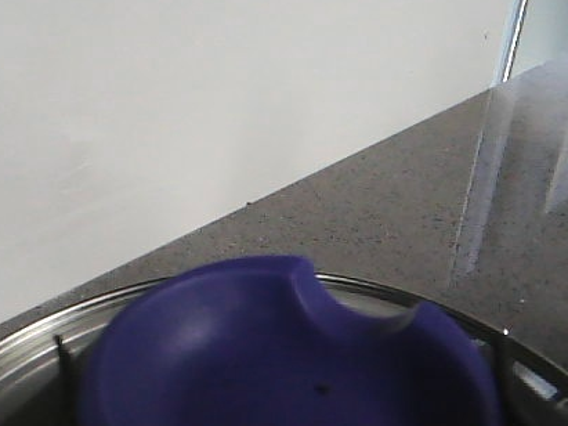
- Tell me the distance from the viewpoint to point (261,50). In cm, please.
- 44.6 centimetres
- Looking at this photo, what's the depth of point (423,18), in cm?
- 55.6 centimetres
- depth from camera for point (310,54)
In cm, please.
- 48.1 centimetres
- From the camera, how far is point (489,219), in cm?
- 51.0 centimetres
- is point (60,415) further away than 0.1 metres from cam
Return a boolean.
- false
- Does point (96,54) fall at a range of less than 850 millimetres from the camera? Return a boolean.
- true
